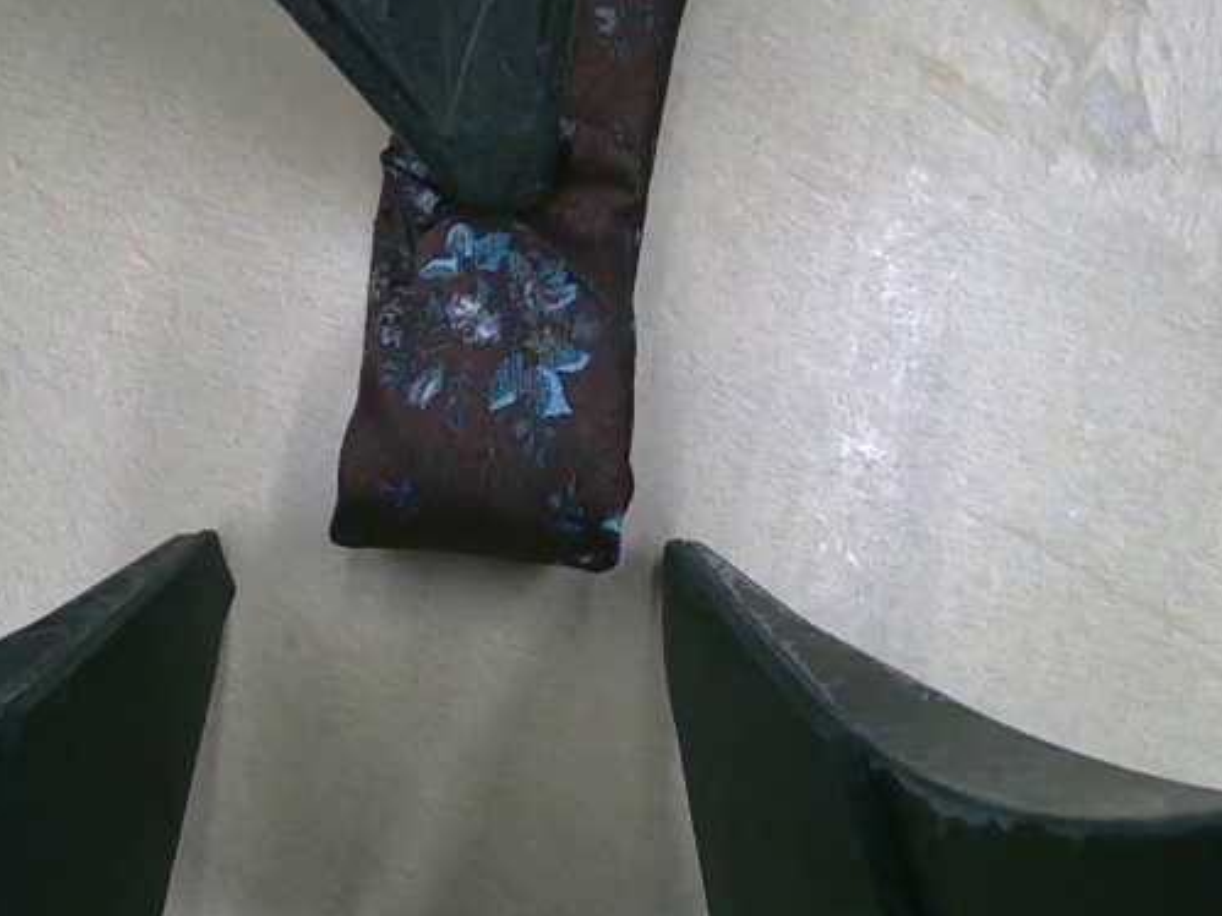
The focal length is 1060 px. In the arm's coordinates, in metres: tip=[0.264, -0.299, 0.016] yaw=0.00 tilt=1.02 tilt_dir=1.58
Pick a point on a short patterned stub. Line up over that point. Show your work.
Short patterned stub: at (495, 402)
Where the gripper would land: (441, 568)
Offset right in the image ~ 0.008 m
Offset up in the image ~ 0.021 m
Image right, in the arm's axes = (cos(yaw), sin(yaw)) = (cos(0.00), sin(0.00)) = (1.000, 0.000)
Image up, in the arm's axes = (-sin(yaw), cos(yaw)) = (0.000, 1.000)
Move = offset right * image right + offset up * image up = 0.008 * (1.000, 0.000) + 0.021 * (0.000, 1.000) = (0.008, 0.021) m
New position = tip + move = (0.264, -0.299) + (0.008, 0.021) = (0.272, -0.278) m
Length of the move = sqrt(0.008**2 + 0.021**2) = 0.022 m
Lined up before moving (within 0.02 m)? 0.022 >= 0.02, so no
